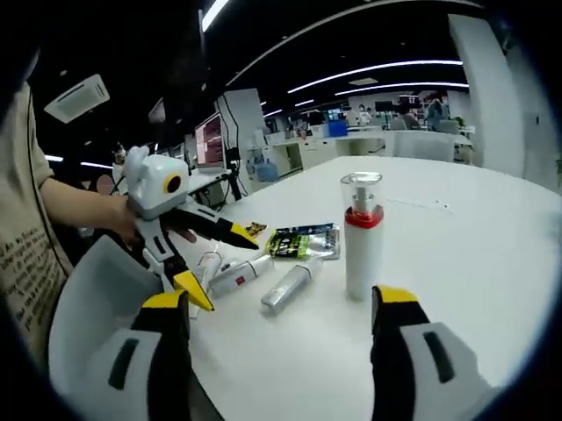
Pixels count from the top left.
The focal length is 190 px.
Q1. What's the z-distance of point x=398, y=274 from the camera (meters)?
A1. Point x=398, y=274 sits about 0.230 meters away.

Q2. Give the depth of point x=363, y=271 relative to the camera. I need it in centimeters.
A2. It's 19.4 centimeters away.

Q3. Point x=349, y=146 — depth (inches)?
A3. Around 106.7 inches.

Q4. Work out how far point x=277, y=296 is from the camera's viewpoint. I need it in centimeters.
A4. 23.1 centimeters, roughly.

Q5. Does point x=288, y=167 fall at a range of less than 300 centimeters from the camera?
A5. No.

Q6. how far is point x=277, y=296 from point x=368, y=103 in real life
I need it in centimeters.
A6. Just about 588.3 centimeters.

